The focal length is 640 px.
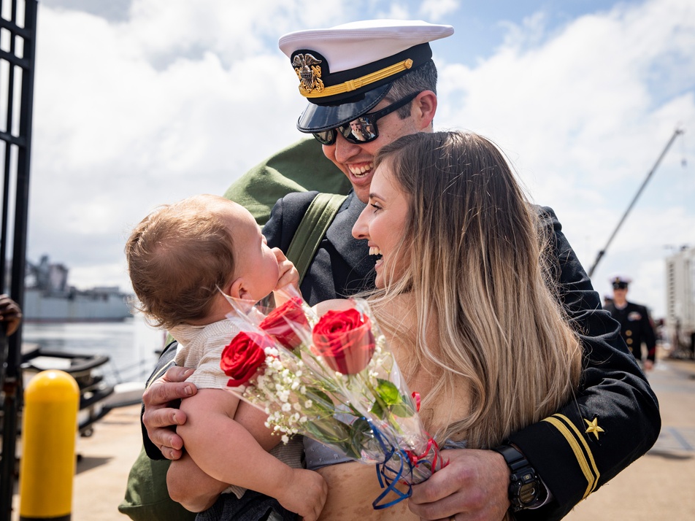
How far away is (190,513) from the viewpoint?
6.31ft

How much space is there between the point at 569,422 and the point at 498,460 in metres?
0.22

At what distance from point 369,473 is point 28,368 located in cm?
772

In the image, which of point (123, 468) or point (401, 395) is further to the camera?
point (123, 468)

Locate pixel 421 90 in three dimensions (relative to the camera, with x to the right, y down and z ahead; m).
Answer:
(0.26, -0.60, 2.29)

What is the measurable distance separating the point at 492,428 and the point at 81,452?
7598 millimetres

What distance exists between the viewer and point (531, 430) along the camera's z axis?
59.4 inches

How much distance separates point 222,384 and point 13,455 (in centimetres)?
354

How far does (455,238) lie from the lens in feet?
4.92

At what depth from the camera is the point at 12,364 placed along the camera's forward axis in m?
4.45

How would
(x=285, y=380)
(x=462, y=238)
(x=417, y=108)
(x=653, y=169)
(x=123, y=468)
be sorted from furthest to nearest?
(x=653, y=169) > (x=123, y=468) > (x=417, y=108) > (x=462, y=238) > (x=285, y=380)

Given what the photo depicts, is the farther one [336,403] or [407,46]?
[407,46]

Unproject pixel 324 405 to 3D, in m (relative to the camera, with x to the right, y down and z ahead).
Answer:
(-0.04, 0.28, 1.26)

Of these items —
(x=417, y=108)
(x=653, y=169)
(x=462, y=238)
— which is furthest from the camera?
(x=653, y=169)

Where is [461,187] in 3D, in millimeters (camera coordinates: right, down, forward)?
(272, -174, 1544)

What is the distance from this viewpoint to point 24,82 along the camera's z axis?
438cm

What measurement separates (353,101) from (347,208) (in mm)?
372

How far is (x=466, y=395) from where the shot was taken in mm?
1444

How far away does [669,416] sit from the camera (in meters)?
10.4

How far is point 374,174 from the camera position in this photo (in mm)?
1613

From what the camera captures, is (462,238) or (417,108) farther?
(417,108)

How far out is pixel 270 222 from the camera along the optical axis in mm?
2250

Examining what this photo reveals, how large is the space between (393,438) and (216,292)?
638 millimetres
